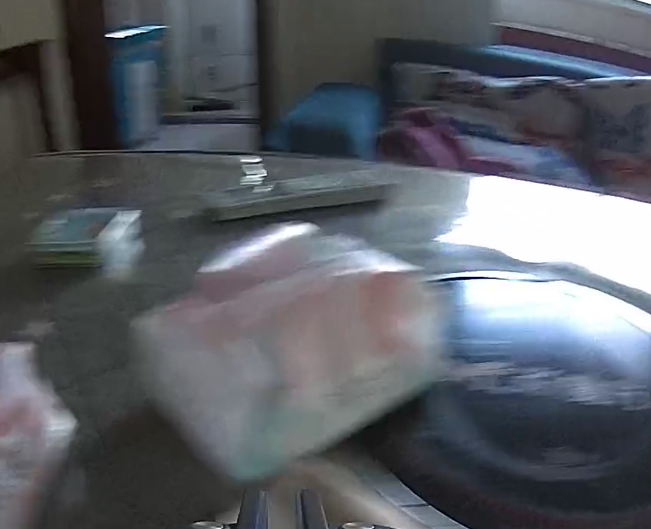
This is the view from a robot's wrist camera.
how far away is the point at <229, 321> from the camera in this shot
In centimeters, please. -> Estimated at 20.5 cm.
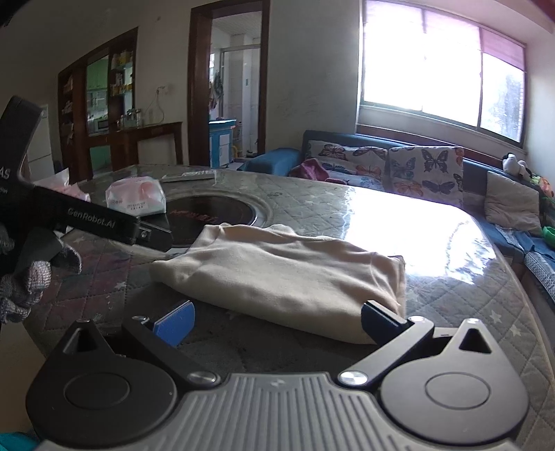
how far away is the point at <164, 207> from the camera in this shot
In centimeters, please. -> Estimated at 47.1 cm.
